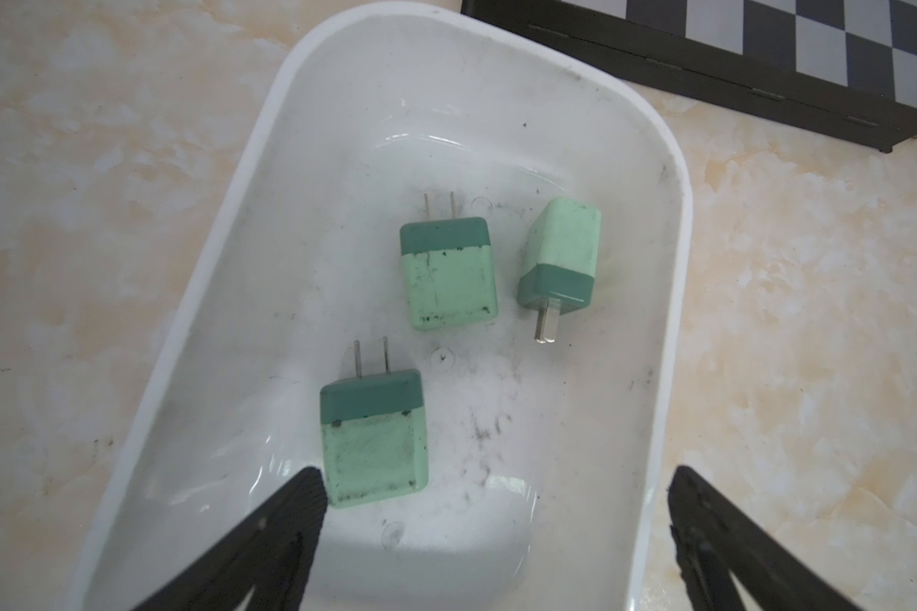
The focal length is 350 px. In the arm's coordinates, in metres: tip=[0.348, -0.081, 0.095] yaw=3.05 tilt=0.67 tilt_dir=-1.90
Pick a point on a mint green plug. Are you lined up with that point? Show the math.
Mint green plug: pixel (375, 465)
Where the gripper would land if lowered vertically: (470, 430)
Offset right in the image ≈ -0.041 m
Offset up in the image ≈ -0.007 m
Image right, in the arm's axes = (cos(yaw), sin(yaw)) = (cos(3.05), sin(3.05)) = (-0.996, 0.091)
Image up, in the arm's axes = (-sin(yaw), cos(yaw)) = (-0.091, -0.996)
Move = offset right * image right + offset up * image up = -0.041 * (-0.996, 0.091) + (-0.007) * (-0.091, -0.996) = (0.041, 0.003) m
Target = tip + move = (0.348, -0.081) + (0.041, 0.003) = (0.389, -0.078) m
Length of the move = sqrt(0.041^2 + 0.003^2) = 0.041 m
Lined up (within 0.02 m)? 0.041 >= 0.02, so no
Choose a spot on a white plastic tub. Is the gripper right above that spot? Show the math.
White plastic tub: pixel (414, 101)
Where the gripper would land if lowered vertically: (470, 430)
Offset right in the image ≈ -0.032 m
Offset up in the image ≈ 0.150 m
Image right, in the arm's axes = (cos(yaw), sin(yaw)) = (cos(3.05), sin(3.05)) = (-0.996, 0.091)
Image up, in the arm's axes = (-sin(yaw), cos(yaw)) = (-0.091, -0.996)
Move = offset right * image right + offset up * image up = -0.032 * (-0.996, 0.091) + 0.150 * (-0.091, -0.996) = (0.018, -0.152) m
Target = tip + move = (0.348, -0.081) + (0.018, -0.152) = (0.366, -0.233) m
Length of the move = sqrt(0.018^2 + (-0.152)^2) = 0.153 m
Lined up (within 0.02 m)? 0.153 >= 0.02, so no
